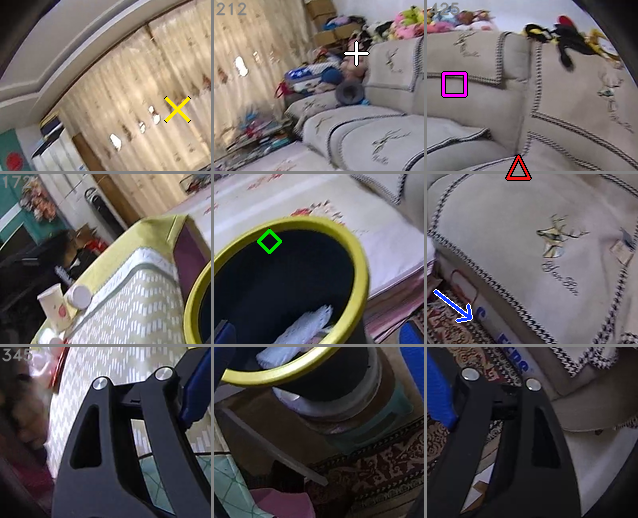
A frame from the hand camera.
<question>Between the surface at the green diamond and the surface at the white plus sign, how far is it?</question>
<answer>Roughly 2.210 m.</answer>
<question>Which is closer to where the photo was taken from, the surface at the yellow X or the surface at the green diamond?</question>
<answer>The surface at the green diamond.</answer>
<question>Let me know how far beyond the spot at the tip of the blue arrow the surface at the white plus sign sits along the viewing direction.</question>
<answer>Roughly 0.777 m.</answer>
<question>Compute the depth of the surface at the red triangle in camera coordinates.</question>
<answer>Roughly 0.565 m.</answer>
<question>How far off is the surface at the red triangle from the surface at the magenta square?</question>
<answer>Roughly 0.695 m.</answer>
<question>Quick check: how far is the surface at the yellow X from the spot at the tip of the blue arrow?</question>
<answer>Roughly 3.150 m.</answer>
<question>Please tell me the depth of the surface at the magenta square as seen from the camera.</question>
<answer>Roughly 0.883 m.</answer>
